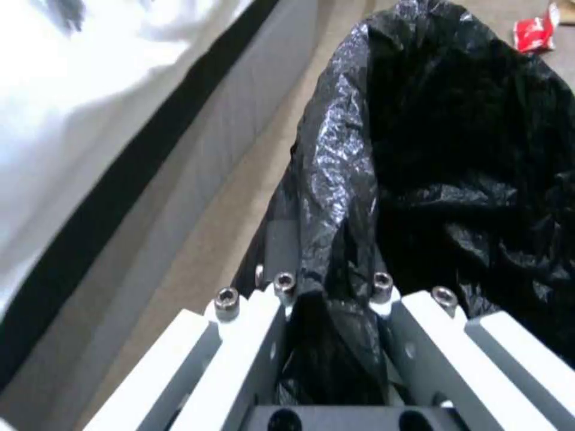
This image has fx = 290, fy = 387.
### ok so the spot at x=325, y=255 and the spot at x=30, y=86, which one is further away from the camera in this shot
the spot at x=30, y=86

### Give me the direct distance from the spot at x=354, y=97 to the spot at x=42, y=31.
~8.0 inches

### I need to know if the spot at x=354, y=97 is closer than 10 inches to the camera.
yes

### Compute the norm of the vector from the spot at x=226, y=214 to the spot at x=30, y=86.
~17.6 inches

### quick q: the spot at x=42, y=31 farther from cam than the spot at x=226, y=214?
no

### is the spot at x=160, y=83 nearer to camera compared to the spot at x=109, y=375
yes

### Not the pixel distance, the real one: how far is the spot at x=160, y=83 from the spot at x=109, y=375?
~13.2 inches

